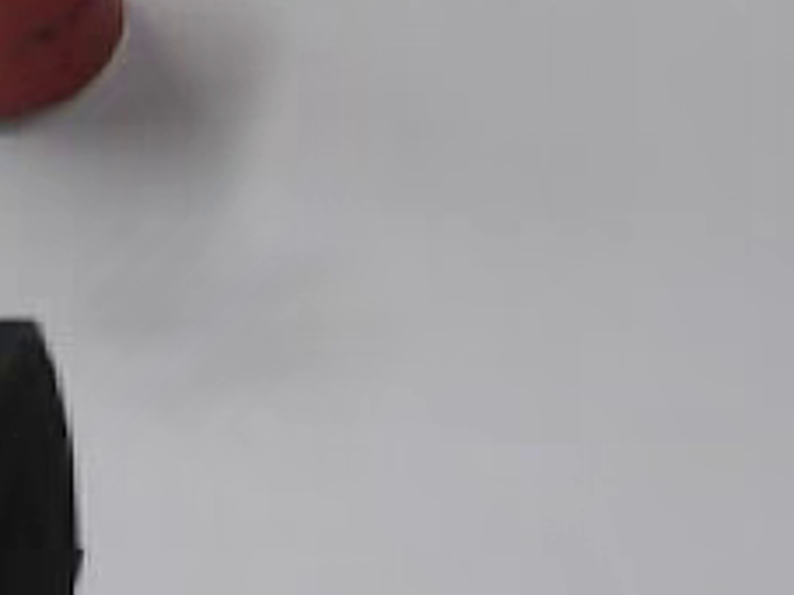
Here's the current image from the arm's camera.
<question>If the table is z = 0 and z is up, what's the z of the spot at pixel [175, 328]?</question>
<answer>0.0 cm</answer>
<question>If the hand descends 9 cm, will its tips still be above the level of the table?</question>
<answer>yes</answer>
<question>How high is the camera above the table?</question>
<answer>31.2 cm</answer>
